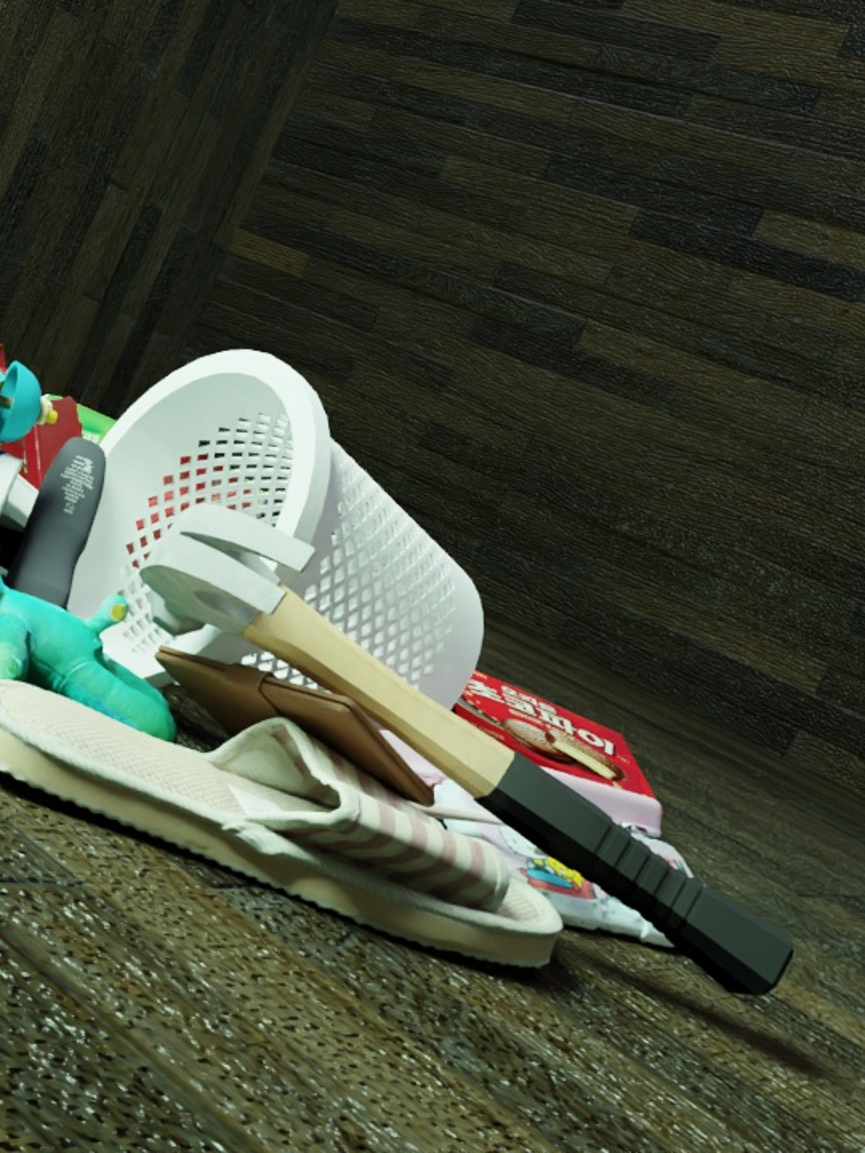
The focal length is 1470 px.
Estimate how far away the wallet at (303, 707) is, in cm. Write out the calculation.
Edge pixels: (157, 653), (432, 801)
Actual size ≈ 14.2 cm
Size in pixels = sqrt((432 - 157)^2 + (801 - 653)^2) = 312 px
Depth = focal length * actual size / size in pixels = 1470 * 14.2 / 312 = 66.9 cm
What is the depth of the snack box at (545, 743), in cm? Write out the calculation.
Edge pixels: (468, 680), (662, 810)
Actual size ≈ 16.5 cm
Size in pixels = sqrt((662 - 468)^2 + (810 - 680)^2) = 234 px
Depth = focal length * actual size / size in pixels = 1470 * 16.5 / 234 = 103.7 cm
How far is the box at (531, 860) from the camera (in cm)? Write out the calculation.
Edge pixels: (395, 750), (689, 866)
Actual size ≈ 17.0 cm
Size in pixels = sqrt((689 - 395)^2 + (866 - 750)^2) = 316 px
Depth = focal length * actual size / size in pixels = 1470 * 17.0 / 316 = 79.1 cm
